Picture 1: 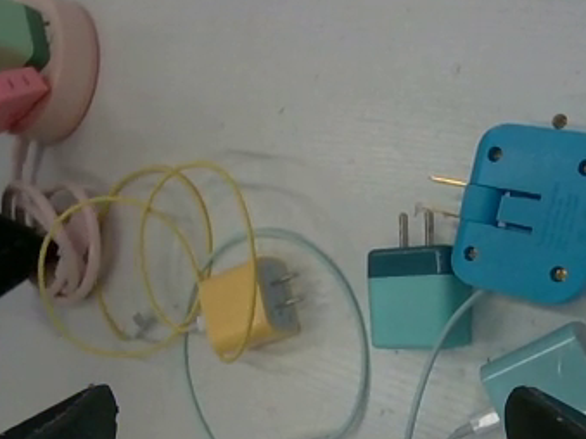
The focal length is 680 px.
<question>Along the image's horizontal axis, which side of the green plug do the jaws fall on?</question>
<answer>Right</answer>
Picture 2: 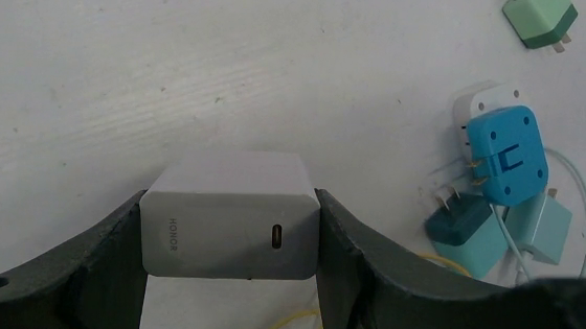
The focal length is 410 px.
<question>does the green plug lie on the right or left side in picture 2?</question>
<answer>Right</answer>
